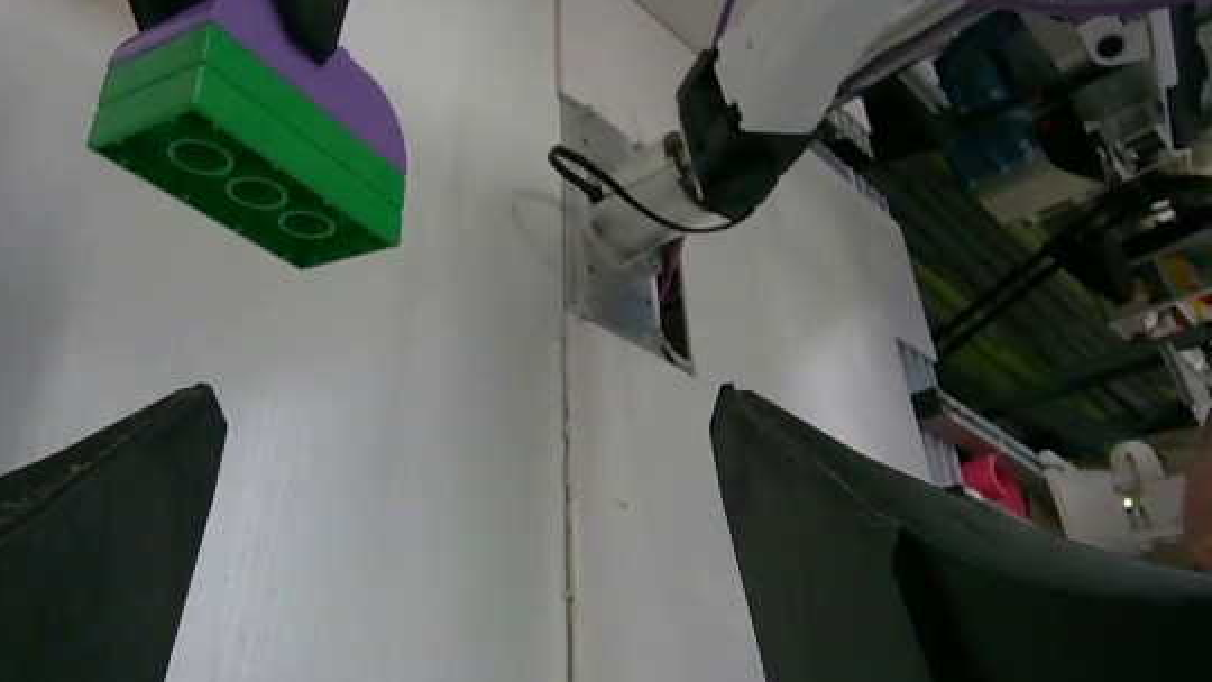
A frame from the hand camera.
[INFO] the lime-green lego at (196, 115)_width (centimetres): 3.5
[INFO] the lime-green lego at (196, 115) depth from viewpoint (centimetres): 16.6
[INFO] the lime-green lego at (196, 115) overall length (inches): 2.8
